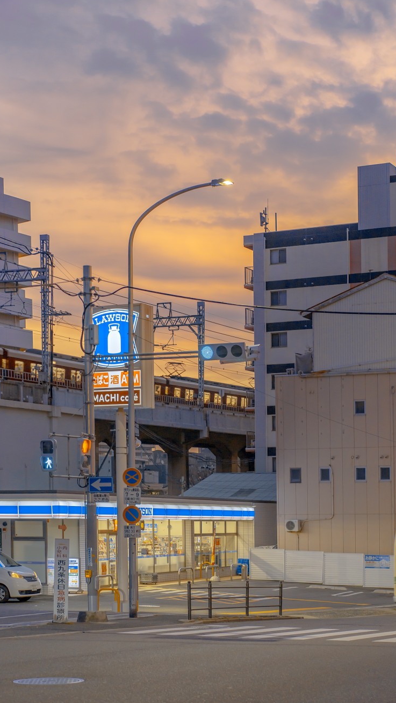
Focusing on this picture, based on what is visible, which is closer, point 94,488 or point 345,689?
point 345,689

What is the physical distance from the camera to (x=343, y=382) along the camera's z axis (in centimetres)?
4200

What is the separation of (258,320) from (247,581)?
47.8 m

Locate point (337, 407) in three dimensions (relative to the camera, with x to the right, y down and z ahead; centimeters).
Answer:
(630, 252, 4194)

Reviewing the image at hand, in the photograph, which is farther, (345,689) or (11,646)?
(11,646)

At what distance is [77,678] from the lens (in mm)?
10600

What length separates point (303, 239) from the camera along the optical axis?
68083 millimetres

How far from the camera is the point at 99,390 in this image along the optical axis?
27.0m

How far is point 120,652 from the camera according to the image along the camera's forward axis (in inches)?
546

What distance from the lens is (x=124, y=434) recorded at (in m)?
25.9

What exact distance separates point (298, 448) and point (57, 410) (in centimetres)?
1411

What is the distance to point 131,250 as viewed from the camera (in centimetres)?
2497

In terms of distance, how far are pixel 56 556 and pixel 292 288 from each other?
1930 inches

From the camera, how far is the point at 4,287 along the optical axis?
2023 inches

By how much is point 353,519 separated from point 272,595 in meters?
9.40

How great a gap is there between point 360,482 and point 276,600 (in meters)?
11.4

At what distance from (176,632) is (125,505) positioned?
18.6 feet

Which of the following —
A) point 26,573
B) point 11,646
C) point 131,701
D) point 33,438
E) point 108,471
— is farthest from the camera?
point 108,471

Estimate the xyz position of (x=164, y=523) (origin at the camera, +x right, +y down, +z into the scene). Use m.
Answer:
(-1.45, 7.48, 40.43)

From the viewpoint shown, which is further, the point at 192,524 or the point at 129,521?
the point at 192,524

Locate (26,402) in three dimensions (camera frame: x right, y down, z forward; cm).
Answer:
(-888, 263, 4819)

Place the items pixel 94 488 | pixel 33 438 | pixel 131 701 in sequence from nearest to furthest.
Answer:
1. pixel 131 701
2. pixel 94 488
3. pixel 33 438

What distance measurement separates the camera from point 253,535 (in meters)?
46.1
